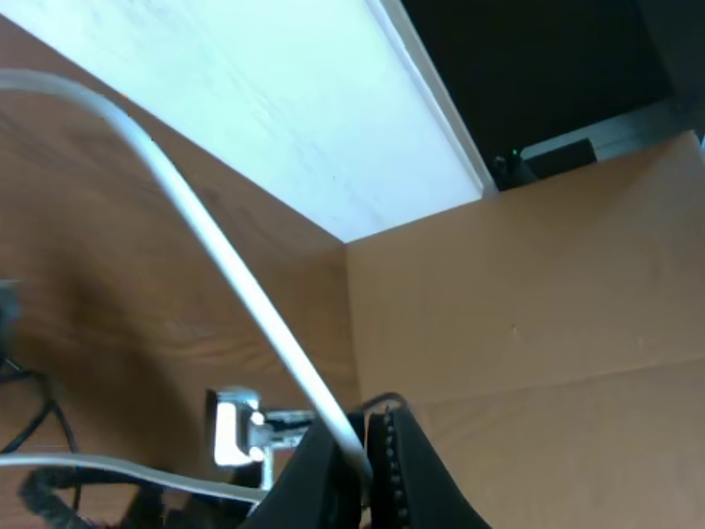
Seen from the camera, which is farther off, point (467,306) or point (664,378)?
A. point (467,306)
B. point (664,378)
A. point (467,306)
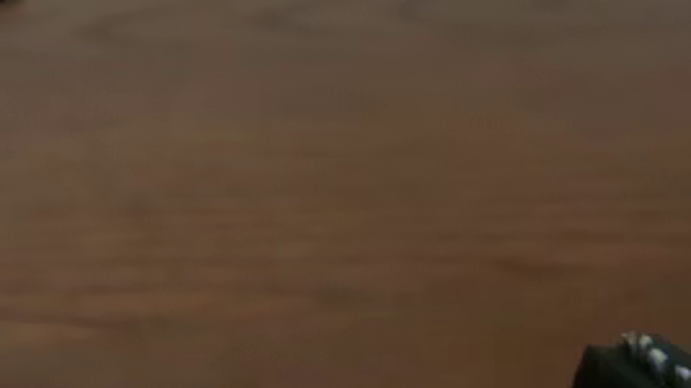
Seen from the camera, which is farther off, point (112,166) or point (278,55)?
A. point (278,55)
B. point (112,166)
A. point (278,55)
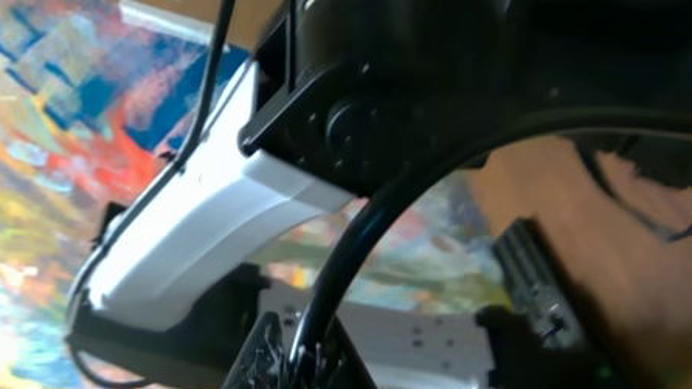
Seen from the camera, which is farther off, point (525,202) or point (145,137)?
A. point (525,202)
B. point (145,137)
B. point (145,137)
